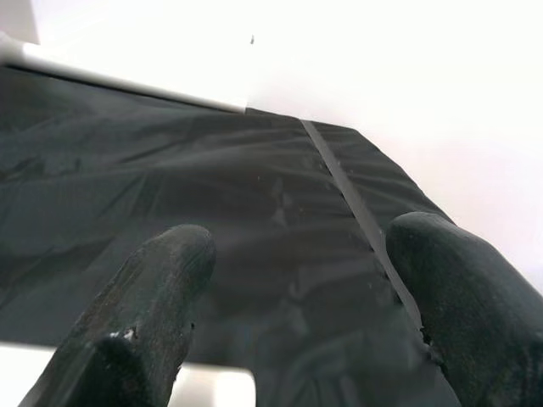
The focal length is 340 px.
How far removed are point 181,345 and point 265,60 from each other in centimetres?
47.7

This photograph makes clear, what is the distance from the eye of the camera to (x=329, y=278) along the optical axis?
20.6 centimetres

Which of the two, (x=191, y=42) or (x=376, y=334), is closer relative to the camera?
(x=376, y=334)

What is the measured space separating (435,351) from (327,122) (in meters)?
0.485

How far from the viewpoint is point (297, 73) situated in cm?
50.3

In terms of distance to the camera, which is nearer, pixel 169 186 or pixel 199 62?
pixel 169 186

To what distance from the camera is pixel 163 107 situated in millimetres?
448

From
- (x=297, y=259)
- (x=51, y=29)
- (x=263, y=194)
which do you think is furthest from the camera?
(x=51, y=29)

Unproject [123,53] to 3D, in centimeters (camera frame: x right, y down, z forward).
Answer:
(-20.3, -20.0, 46.9)

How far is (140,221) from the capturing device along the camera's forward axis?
8.41 inches

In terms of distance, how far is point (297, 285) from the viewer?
7.57 inches

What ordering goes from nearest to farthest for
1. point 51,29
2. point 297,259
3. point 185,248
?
1. point 185,248
2. point 297,259
3. point 51,29

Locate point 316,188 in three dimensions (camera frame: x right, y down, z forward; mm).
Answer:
(43, -11, 337)

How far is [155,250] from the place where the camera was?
0.252ft

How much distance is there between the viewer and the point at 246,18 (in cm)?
47.5

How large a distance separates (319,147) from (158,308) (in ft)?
1.354

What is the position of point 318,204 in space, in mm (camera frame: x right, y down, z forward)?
(42, 5, 305)

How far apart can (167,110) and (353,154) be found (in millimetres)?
249

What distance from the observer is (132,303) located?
2.43 inches

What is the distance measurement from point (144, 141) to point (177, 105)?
148 mm

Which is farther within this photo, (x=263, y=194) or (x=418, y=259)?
(x=263, y=194)

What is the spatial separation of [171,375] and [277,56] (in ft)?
1.596

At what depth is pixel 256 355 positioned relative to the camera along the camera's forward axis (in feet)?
0.482
